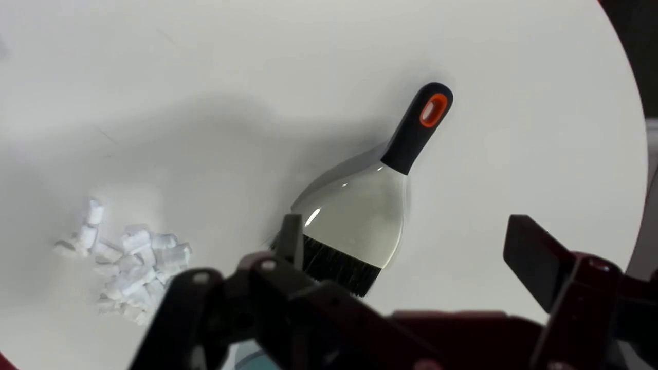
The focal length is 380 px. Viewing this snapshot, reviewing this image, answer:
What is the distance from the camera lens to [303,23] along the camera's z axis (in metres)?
0.374

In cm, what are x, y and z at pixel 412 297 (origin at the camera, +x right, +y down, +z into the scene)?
(11.3, 15.6, 52.9)

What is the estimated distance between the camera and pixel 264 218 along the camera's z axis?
0.469 meters

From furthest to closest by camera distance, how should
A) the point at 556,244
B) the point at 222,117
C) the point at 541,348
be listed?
the point at 222,117 > the point at 556,244 > the point at 541,348

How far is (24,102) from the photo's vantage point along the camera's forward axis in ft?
1.307

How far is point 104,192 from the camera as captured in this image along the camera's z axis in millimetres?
445

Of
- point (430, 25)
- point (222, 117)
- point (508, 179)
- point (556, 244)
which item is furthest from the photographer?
point (508, 179)

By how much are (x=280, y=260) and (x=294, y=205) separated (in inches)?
13.43

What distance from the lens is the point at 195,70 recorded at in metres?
0.390

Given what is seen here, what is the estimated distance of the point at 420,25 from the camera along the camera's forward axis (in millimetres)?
377

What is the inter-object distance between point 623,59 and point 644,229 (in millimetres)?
258

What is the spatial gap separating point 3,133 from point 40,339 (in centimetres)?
31.0

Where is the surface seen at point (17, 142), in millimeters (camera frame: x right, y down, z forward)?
(-346, -49, 416)

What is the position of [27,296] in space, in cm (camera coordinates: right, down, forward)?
(-40.7, 14.7, 50.5)

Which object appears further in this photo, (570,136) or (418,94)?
(570,136)

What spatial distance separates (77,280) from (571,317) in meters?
0.574

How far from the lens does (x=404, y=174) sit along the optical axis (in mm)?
414

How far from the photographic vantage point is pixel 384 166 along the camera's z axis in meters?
0.410

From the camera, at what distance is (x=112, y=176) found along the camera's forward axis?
437 millimetres

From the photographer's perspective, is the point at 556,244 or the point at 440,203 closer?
the point at 556,244

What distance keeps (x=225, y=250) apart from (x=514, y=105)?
1.266 ft

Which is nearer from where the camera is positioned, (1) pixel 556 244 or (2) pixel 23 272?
(1) pixel 556 244

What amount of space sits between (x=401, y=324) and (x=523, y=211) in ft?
1.446
